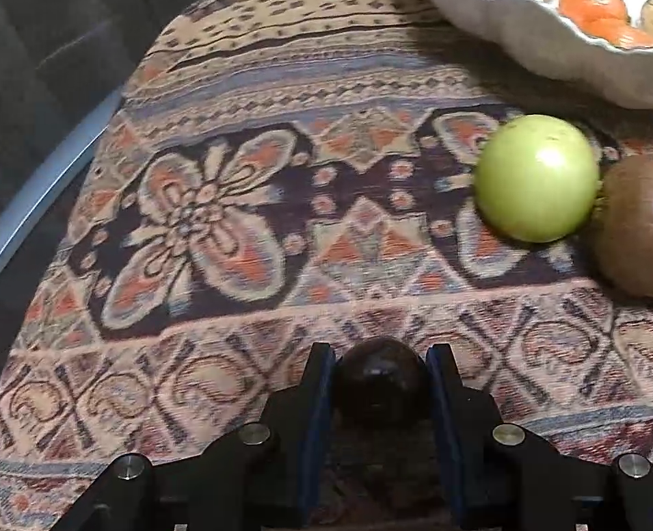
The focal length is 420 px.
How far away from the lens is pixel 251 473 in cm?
7.2

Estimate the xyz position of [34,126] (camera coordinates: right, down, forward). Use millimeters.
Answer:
(-250, -111, 277)

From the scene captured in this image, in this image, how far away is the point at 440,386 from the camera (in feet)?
0.321

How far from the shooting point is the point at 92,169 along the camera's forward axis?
0.205 m

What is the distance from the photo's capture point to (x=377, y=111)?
0.192 meters

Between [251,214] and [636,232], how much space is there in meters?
0.144

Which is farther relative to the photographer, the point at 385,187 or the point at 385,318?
the point at 385,187

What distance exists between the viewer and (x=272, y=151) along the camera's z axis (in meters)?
0.188

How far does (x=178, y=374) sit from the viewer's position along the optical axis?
141 millimetres

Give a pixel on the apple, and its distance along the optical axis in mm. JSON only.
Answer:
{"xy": [536, 178], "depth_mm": 125}

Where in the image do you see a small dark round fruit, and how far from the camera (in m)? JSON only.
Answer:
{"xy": [380, 382], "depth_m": 0.105}

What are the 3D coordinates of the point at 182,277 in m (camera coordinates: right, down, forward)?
(-0.058, 0.005, 0.161)

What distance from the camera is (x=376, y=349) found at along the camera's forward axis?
0.109 metres

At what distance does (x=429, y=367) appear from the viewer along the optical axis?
11.1cm

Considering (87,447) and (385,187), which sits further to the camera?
(385,187)

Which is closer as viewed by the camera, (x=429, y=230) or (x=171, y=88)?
(x=429, y=230)

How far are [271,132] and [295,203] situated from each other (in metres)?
0.048

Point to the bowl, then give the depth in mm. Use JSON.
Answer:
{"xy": [625, 86], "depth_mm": 138}

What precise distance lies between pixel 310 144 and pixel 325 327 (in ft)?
0.289

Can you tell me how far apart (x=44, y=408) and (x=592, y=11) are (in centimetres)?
32.9
